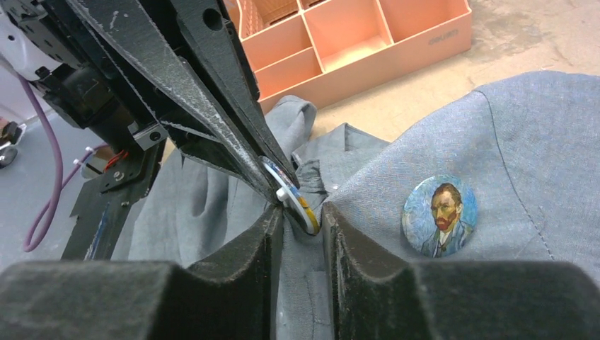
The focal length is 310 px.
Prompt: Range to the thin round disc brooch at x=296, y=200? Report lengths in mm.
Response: about 129 millimeters

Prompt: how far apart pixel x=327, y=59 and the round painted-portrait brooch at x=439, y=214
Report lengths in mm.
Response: about 261 millimeters

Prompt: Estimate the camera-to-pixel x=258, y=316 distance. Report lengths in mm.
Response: about 76 millimeters

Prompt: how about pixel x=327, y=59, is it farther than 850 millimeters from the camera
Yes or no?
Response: no

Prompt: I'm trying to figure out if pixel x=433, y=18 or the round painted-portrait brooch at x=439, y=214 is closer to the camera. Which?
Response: the round painted-portrait brooch at x=439, y=214

